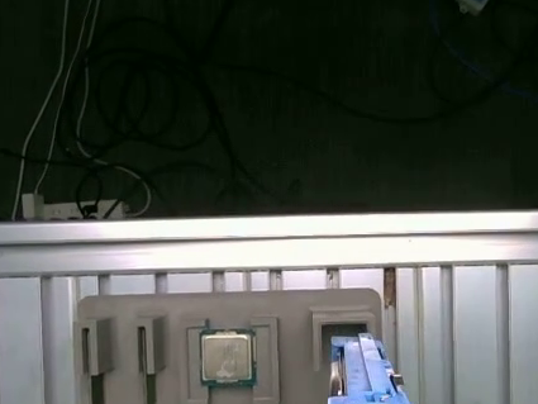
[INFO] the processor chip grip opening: 3.4 cm
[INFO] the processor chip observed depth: 33.0 cm
